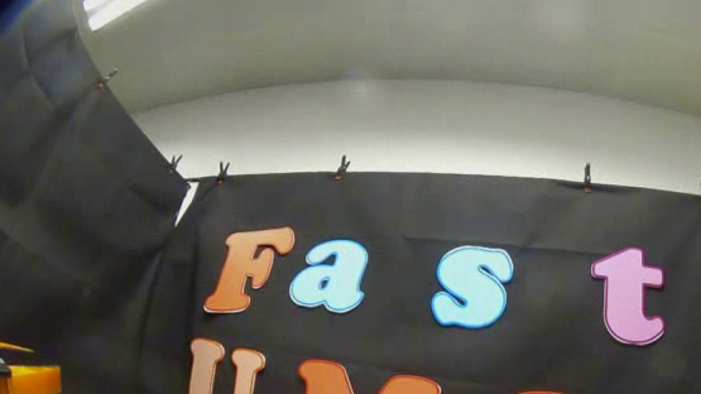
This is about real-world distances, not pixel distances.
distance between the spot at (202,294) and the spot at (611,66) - 2.38 meters
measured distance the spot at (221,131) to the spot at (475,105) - 1.78 meters
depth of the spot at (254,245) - 1.23 meters
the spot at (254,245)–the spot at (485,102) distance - 1.75 meters
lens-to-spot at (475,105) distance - 2.35 meters
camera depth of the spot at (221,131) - 2.88 meters
